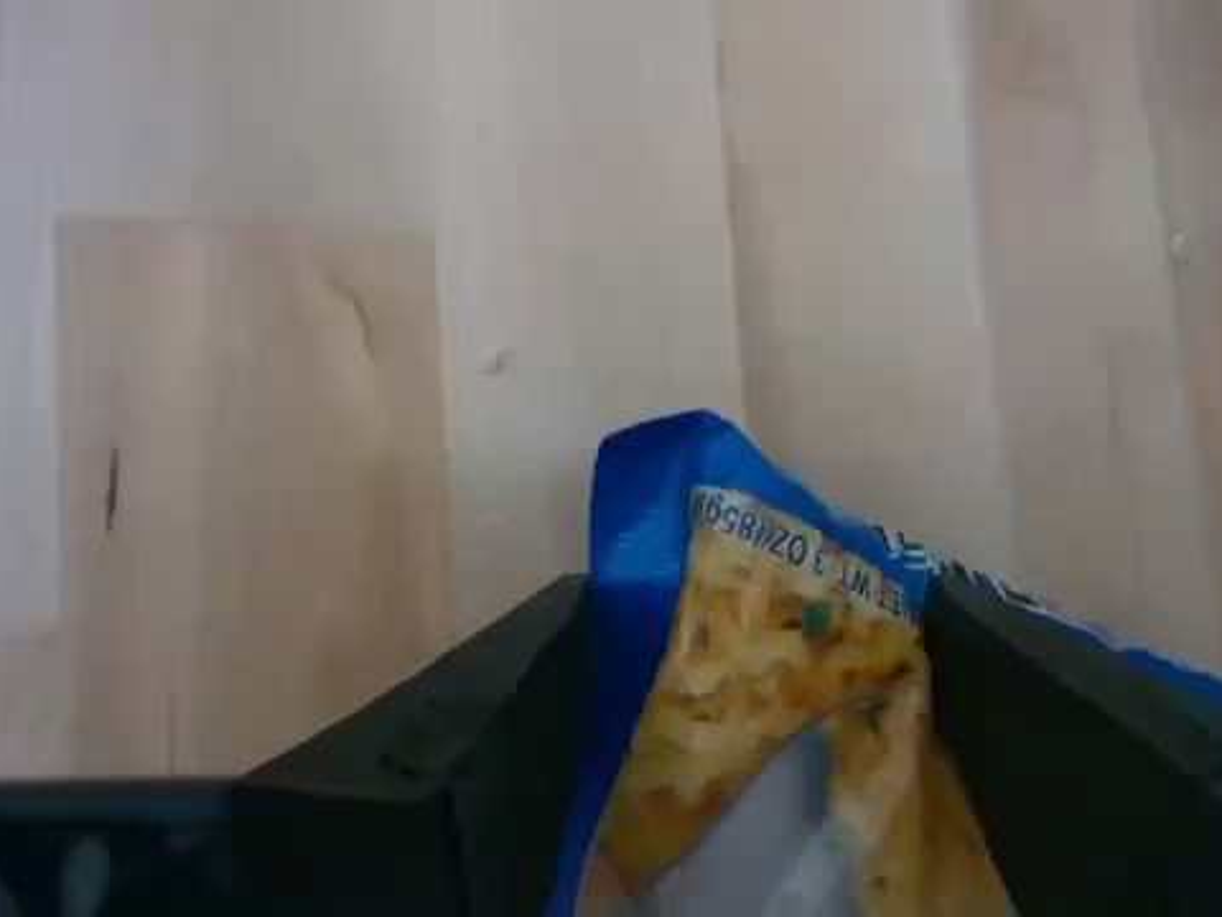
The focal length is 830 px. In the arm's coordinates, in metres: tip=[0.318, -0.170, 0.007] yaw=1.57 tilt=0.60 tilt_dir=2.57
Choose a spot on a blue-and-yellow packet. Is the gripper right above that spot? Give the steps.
Blue-and-yellow packet: pixel (754, 689)
Spot straight below the gripper: (763, 610)
Gap right in the picture ≈ -0.008 m
Gap up in the picture ≈ -0.008 m
Picture right, in the arm's axes = (cos(yaw), sin(yaw)) = (cos(1.57), sin(1.57)) = (0.001, 1.000)
Picture up, in the arm's axes = (-sin(yaw), cos(yaw)) = (-1.000, 0.001)
Move = gap right · picture right + gap up · picture up = -0.008 · (0.001, 1.000) + (-0.008) · (-1.000, 0.001) = (0.008, -0.008) m
New position = tip + move = (0.318, -0.170) + (0.008, -0.008) = (0.326, -0.178) m
Distance to move = √(0.008² + (-0.008)²) = 0.011 m
Lined up (within 0.02 m)? 0.011 < 0.02, so yes
